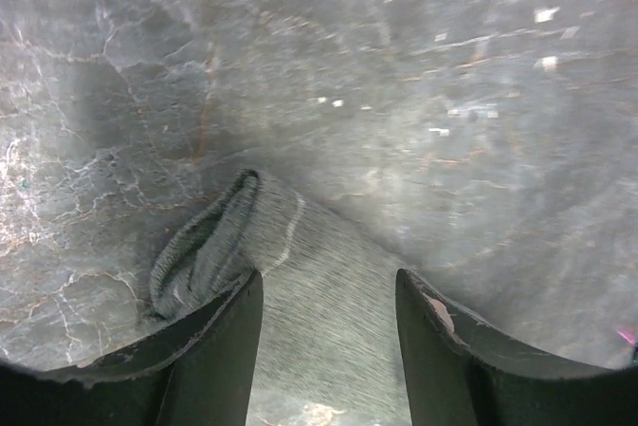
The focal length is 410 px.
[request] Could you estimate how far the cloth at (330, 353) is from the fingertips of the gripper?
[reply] About 0.070 m.
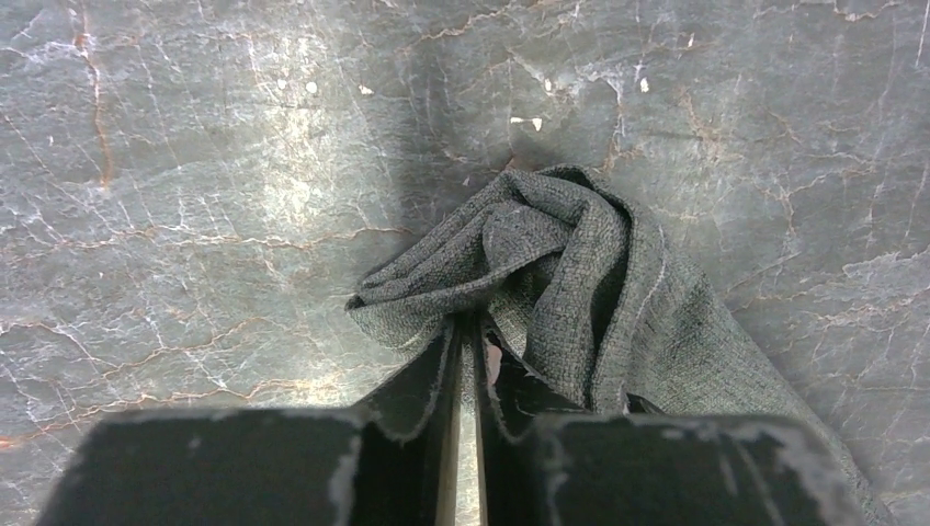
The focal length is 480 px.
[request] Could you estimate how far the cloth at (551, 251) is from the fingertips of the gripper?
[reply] About 0.039 m.
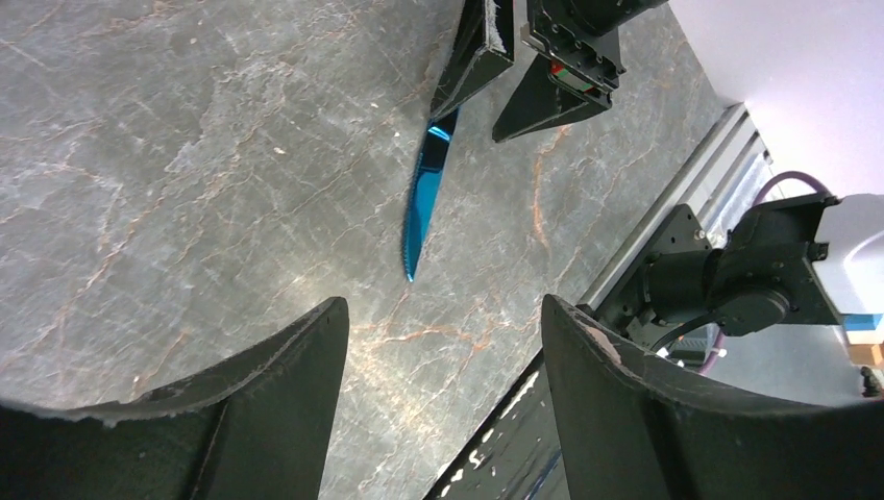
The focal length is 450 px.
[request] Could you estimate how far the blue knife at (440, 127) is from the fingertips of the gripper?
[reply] About 0.206 m.
